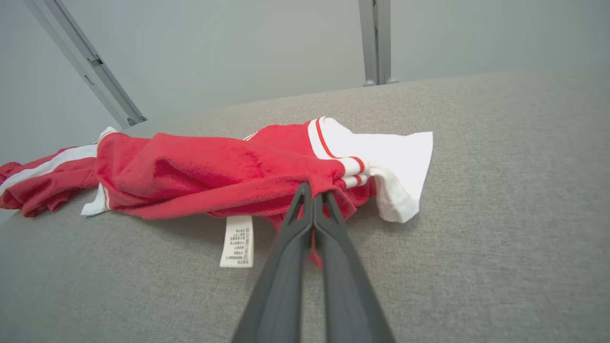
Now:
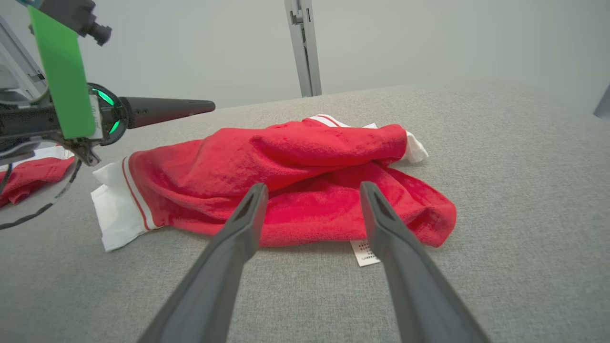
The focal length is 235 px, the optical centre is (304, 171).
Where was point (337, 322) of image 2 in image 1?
out of view
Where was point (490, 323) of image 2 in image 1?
out of view
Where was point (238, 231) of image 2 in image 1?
on the gripper
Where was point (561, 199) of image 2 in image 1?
out of view
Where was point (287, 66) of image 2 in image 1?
[352, 48]
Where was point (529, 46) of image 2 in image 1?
out of view
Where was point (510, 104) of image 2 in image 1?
out of view
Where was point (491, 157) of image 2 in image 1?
out of view
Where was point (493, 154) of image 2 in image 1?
out of view
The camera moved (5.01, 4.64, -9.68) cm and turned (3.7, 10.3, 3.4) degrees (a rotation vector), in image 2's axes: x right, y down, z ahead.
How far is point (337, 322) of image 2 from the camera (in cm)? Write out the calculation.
Same point in image 1: out of view, so can't triangulate
Estimated depth: about 17.0 cm
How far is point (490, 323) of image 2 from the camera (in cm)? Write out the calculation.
Same point in image 1: out of view, so can't triangulate
Estimated depth: about 15.2 cm
